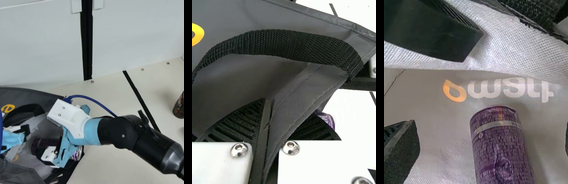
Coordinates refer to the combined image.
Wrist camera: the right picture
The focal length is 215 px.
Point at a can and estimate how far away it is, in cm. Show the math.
Location: (505, 172)
Opposite edges: (476, 179), (532, 173)
Size in the image = sqrt((532 - 476)^2 + (179 - 173)^2) = 56 px
Physical size ≈ 5.3 cm
Depth = focal length * physical size / size in the image = 215 * 5.3 / 56 = 20.3 cm
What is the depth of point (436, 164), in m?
0.220
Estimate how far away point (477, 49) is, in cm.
13.2
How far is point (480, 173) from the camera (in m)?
0.201
